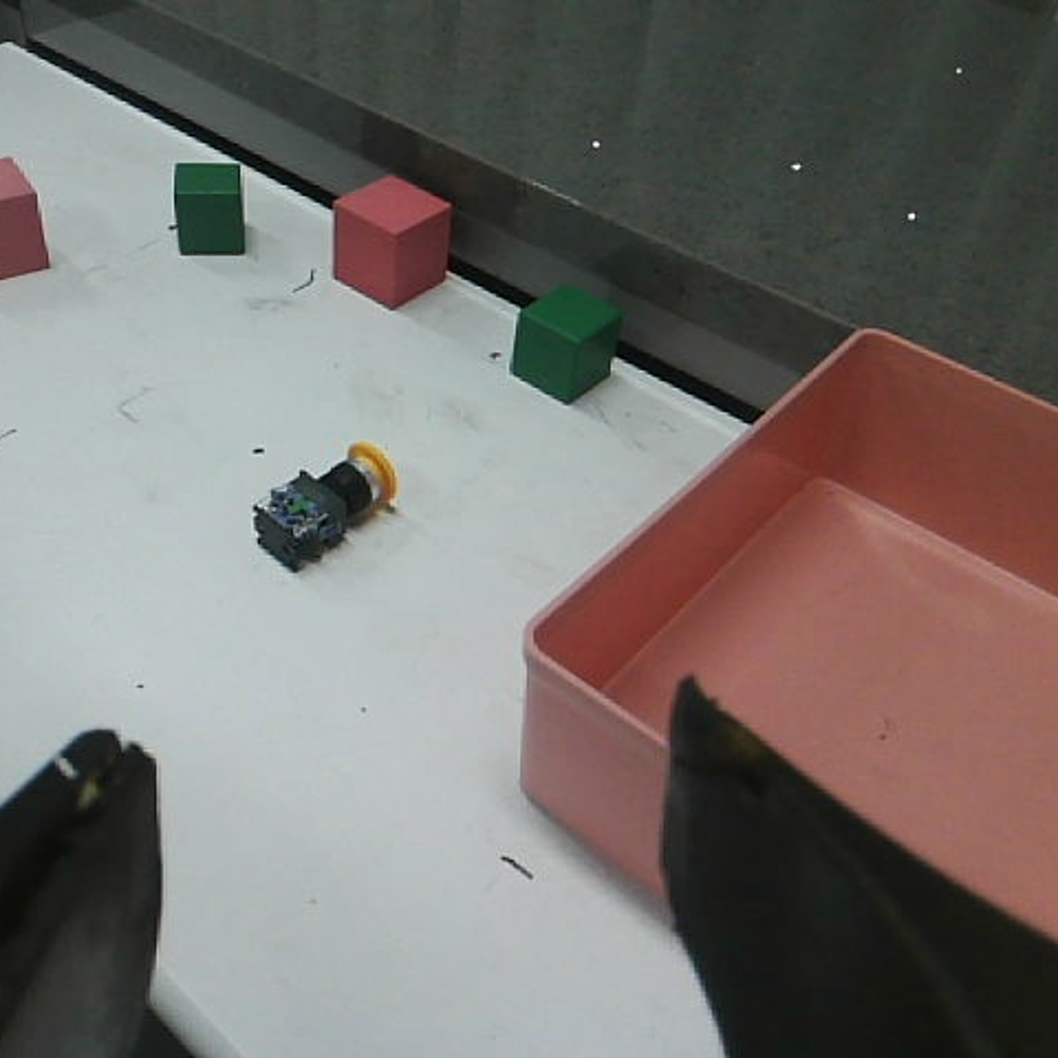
<question>How much is the width of the green cube at (563, 342) (centimetres)? Round it.</question>
<answer>7 centimetres</answer>
<question>depth of the pink bin
In centimetres, please. Round it.</question>
<answer>59 centimetres</answer>
